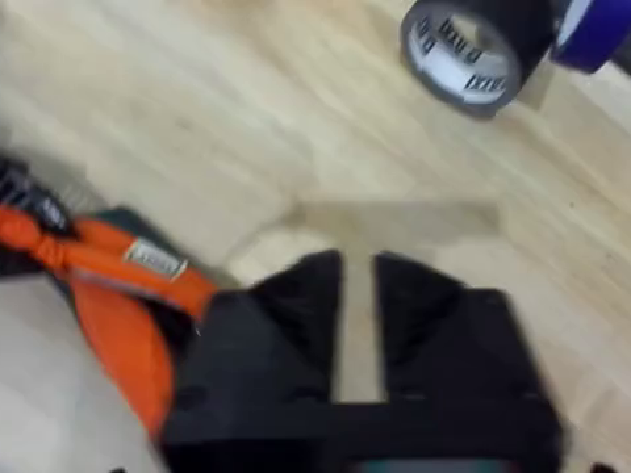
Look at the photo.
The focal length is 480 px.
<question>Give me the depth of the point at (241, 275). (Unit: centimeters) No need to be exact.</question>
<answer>38 centimeters</answer>
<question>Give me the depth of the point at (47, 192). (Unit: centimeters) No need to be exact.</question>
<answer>31 centimeters</answer>
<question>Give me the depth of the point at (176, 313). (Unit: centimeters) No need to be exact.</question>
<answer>31 centimeters</answer>
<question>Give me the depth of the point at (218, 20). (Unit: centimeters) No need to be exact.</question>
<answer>38 centimeters</answer>
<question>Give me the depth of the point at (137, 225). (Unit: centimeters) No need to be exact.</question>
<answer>37 centimeters</answer>
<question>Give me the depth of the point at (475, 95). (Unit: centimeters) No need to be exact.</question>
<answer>35 centimeters</answer>
